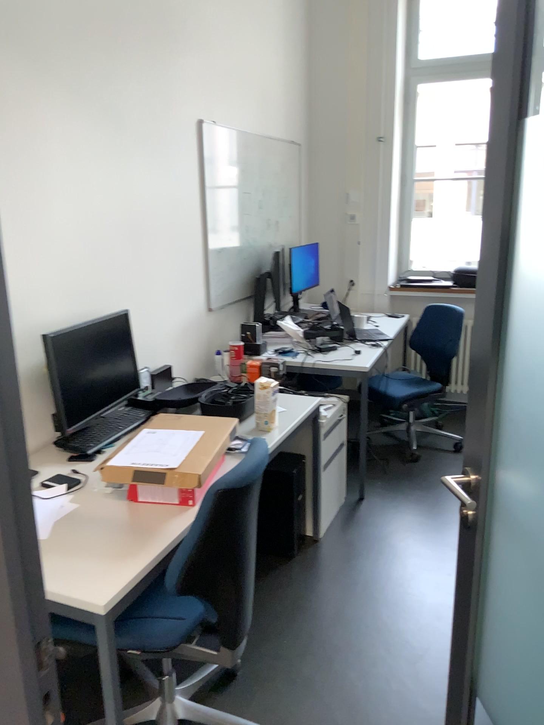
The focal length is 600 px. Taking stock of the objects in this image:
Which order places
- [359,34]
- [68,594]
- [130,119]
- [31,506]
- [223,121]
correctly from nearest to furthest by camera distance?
1. [31,506]
2. [68,594]
3. [130,119]
4. [223,121]
5. [359,34]

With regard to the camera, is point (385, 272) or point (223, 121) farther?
point (385, 272)

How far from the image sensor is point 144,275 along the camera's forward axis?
2803 mm

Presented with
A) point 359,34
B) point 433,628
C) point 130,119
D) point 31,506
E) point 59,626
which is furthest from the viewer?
point 359,34

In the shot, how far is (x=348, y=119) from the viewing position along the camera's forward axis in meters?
4.55

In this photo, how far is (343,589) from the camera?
101 inches

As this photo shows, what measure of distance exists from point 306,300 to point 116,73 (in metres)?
2.41

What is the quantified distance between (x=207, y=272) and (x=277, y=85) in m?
1.56

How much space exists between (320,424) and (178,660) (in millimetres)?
1190

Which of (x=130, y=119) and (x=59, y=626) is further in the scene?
(x=130, y=119)

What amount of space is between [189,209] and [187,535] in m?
1.92

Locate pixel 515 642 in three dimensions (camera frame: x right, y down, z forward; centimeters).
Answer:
(49, 57, 119)

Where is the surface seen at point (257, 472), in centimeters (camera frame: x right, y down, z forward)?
(-4, 32, 163)

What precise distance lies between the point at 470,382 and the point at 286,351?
2.37 metres

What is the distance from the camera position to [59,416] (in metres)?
2.27

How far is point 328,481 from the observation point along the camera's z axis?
3.03 metres

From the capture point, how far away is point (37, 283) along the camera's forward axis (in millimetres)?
2186

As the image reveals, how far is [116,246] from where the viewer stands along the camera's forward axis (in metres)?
2.59

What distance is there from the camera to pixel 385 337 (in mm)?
3967

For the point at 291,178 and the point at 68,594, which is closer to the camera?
the point at 68,594

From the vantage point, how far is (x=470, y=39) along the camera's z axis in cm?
448

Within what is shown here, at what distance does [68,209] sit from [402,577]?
2.07 m

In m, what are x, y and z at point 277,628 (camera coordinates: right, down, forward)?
(0.03, 1.06, 2.33)
